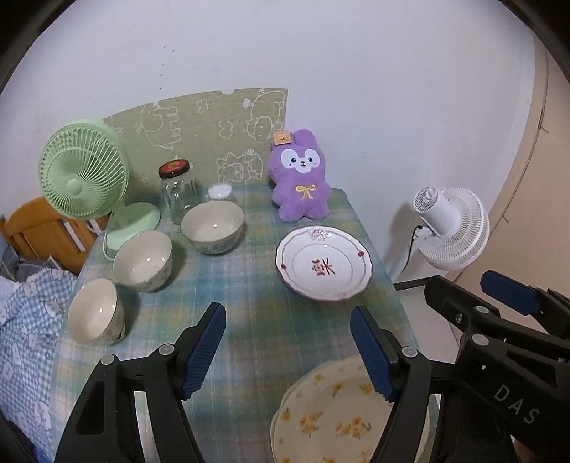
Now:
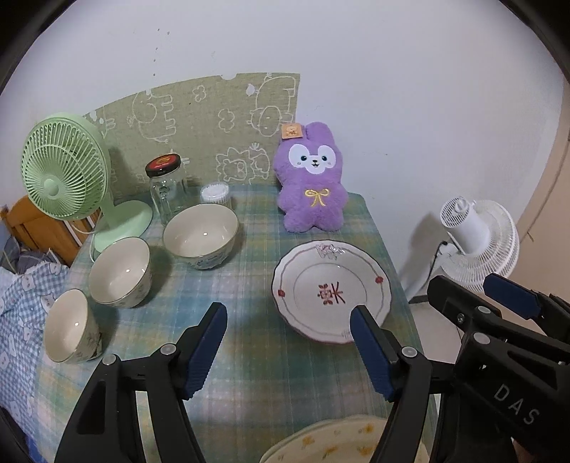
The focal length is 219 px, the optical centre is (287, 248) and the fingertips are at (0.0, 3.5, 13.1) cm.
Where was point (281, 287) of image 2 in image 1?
[283, 262]
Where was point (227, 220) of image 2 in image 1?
[234, 213]
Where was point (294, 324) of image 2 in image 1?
[296, 288]
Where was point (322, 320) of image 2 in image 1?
[318, 287]
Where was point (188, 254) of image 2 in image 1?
[205, 239]
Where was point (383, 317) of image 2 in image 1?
[365, 283]
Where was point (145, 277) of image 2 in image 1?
[169, 261]
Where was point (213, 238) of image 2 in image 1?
[222, 228]
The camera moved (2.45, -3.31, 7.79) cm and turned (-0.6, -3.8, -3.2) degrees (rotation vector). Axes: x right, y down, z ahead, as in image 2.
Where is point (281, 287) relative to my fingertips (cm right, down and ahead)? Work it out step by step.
Same point in image 1: (283, 262)
Lens distortion: small
With the camera's turn undone = (283, 262) rotated by (0.6, 3.8, 3.2) degrees = (297, 260)
Parallax in y = 260 − 287 = -27 px
Pixels from centre = 260 − 248 = 12 px
Depth = (focal length × move down − pixels from centre × move ahead) / parallax = (219 × (-3.31) − 12 × 7.79) / (-27) = (-724.89 − 93.48) / (-27) = -818.37 / (-27) = 30.3 cm
Right of the camera = (x − centre x) × depth / focal length = (281 − 287) × 30.3 / 219 = -0.8 cm
Down from the camera = (y − centre y) × depth / focal length = (287 − 248) × 30.3 / 219 = 5.4 cm
From the fingertips = (right, down, depth) − fingertips = (-0.8, 5.4, 30.3) − (0.0, 3.5, 13.1) = (-0.8, 1.9, 17.2) cm
Is that point where the fingertips would close? no
